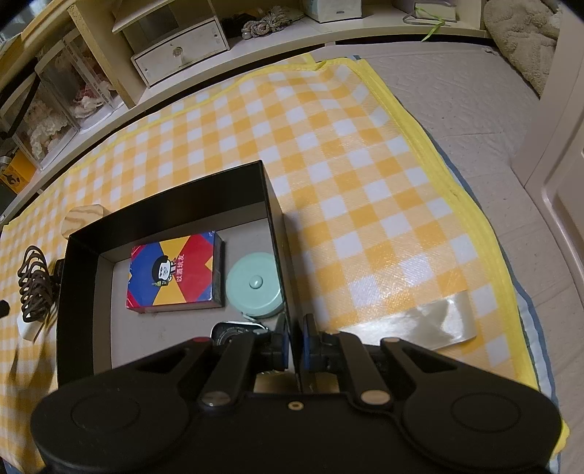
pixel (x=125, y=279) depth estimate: 233 mm
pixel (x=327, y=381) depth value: 147 mm
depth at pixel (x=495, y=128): 252 mm
